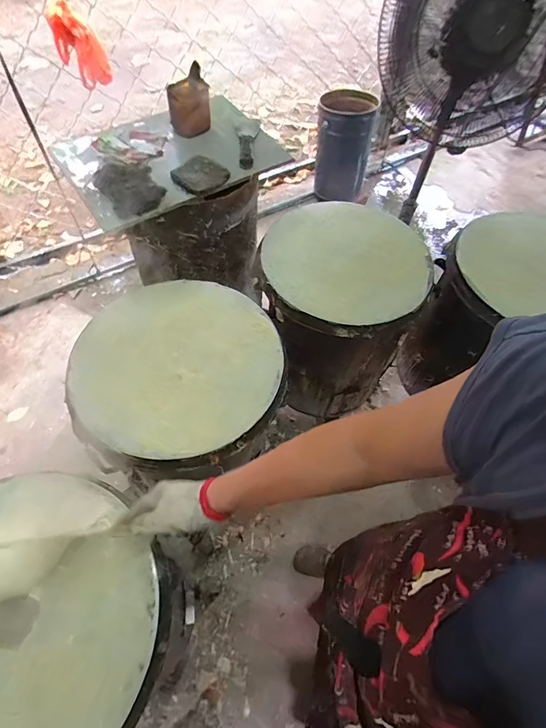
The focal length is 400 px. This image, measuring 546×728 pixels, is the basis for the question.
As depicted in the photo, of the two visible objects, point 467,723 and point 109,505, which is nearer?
point 467,723

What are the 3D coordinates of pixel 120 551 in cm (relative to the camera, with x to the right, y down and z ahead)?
(-22.1, 27.1, 57.5)

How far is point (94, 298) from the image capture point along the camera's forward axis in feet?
6.128

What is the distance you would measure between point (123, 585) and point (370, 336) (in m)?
0.626

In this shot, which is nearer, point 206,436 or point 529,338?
point 529,338

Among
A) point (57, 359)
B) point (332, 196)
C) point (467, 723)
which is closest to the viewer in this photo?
point (467, 723)

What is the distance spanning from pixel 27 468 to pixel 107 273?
36.96 inches

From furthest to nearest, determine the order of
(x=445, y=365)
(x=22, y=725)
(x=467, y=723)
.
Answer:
(x=445, y=365) → (x=22, y=725) → (x=467, y=723)

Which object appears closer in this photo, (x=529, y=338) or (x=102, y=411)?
(x=529, y=338)

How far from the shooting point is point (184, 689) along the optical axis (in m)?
1.140

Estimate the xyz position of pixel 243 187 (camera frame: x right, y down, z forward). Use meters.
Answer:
(-0.071, -0.417, 0.939)

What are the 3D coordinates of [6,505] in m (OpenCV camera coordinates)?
(-0.402, 0.214, 0.598)

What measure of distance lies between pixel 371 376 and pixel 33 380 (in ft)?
4.623

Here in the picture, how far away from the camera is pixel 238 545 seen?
1318 mm

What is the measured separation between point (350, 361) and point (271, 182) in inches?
75.78

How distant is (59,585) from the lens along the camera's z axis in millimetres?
544

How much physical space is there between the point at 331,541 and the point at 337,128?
1.879 meters

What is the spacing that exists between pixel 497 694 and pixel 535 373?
0.188 metres

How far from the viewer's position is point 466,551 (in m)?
0.275

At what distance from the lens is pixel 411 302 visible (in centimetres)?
87.8

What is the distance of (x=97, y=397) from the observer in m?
0.688

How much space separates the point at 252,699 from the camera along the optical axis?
113.4 cm

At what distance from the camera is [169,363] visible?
0.746m
